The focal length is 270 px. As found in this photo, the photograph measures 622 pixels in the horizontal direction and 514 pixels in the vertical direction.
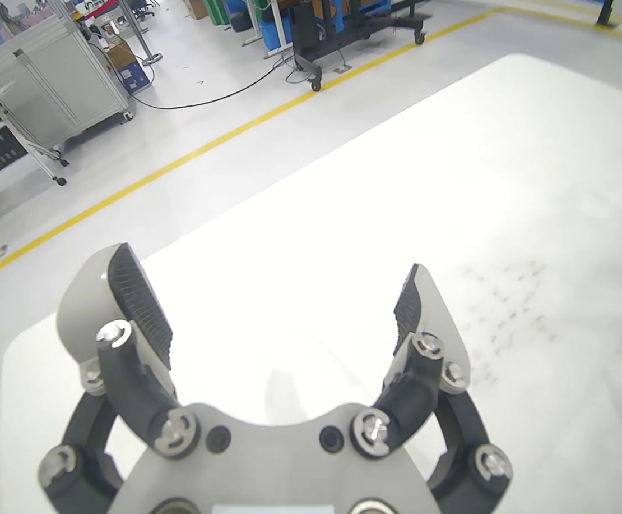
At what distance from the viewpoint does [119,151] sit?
1957 millimetres

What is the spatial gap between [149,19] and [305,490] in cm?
690.9

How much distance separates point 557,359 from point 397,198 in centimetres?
21.8

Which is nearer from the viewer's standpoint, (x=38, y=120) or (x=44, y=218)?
(x=44, y=218)

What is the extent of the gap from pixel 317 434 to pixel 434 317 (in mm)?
58

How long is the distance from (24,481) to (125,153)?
2.308 m

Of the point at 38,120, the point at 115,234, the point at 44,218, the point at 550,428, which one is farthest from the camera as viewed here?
the point at 38,120

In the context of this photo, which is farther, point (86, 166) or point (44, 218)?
point (86, 166)

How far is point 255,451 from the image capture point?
0.057 m

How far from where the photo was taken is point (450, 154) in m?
0.373

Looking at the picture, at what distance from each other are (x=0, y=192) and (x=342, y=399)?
136.47 inches

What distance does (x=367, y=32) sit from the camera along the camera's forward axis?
202.6cm

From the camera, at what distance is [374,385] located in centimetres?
23.6

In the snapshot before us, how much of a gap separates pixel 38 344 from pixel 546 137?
72.4 cm

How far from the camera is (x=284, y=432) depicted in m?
0.061

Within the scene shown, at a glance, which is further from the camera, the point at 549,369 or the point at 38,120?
the point at 38,120

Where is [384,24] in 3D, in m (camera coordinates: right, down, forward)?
(0.561, -1.757, 1.993)

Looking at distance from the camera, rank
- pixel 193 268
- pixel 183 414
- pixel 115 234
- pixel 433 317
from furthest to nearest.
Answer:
pixel 115 234 → pixel 193 268 → pixel 433 317 → pixel 183 414

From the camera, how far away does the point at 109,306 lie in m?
0.076

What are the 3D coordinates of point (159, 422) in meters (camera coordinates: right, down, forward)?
(-0.036, 0.040, 0.060)

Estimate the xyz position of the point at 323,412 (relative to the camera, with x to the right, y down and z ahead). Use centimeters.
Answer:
(1.0, 13.3, 23.1)

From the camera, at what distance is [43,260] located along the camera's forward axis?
4.615ft

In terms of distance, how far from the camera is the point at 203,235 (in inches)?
14.18
